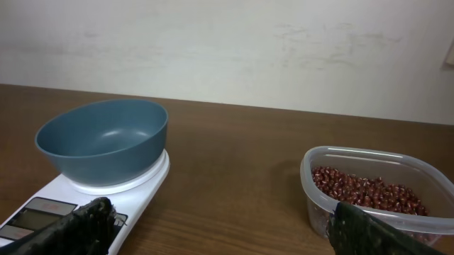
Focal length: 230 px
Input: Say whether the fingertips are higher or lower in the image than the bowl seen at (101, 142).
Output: Lower.
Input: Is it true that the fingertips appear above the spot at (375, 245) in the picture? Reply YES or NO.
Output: YES.
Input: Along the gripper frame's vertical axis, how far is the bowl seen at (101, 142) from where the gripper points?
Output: 0.112 metres down.
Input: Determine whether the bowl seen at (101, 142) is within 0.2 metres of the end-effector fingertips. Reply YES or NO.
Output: NO.
